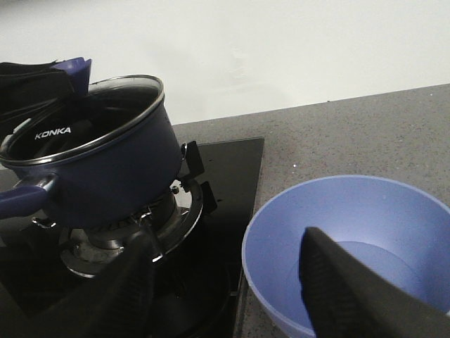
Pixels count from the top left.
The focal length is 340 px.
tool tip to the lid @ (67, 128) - 26.1cm
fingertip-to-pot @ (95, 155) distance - 21.8cm
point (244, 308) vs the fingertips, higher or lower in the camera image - lower
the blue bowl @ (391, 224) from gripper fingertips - 21.8cm
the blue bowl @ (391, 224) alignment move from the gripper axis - right by 13.7cm and down by 7.9cm
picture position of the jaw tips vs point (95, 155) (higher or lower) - lower
